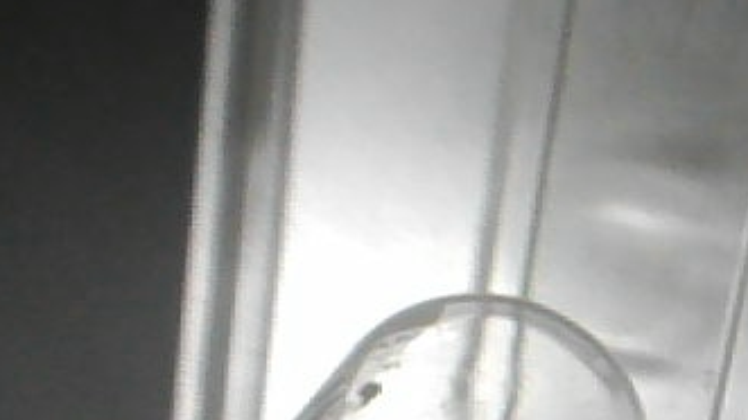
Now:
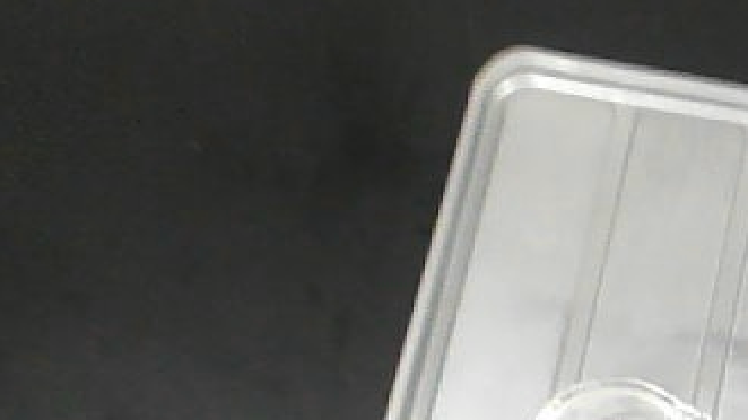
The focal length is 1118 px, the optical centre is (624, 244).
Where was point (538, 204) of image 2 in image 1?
[396, 15]
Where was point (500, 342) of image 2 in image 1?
[341, 295]
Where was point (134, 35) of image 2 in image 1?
out of view
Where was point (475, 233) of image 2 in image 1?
[272, 75]
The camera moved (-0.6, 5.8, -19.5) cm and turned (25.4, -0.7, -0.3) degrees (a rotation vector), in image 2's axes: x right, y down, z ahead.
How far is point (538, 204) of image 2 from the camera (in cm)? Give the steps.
In image 1: (396, 15)
Lens distortion: small
With the camera's turn undone = (396, 15) rotated by (-25.4, 0.7, 0.3) degrees = (408, 518)
Shift in y = 518 − 204 = 314 px
Pixels from centre = 518 − 244 = 274 px
Depth = (focal length × move down − pixels from centre × move ahead) / shift = (1118 × 5.8 − 274 × (-19.5)) / 314 = (6484.4 − (-5343)) / 314 = 11827.4 / 314 = 37.7 cm
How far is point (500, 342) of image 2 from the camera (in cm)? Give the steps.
In image 1: (341, 295)
Lens distortion: small
With the camera's turn undone = (341, 295) rotated by (-25.4, 0.7, 0.3) degrees = (318, 836)
Shift in y = 836 − 342 = 494 px
Pixels from centre = 836 − 244 = 592 px
Depth = (focal length × move down − pixels from centre × move ahead) / shift = (1118 × 5.8 − 592 × (-19.5)) / 494 = (6484.4 − (-11544)) / 494 = 18028.4 / 494 = 36.5 cm
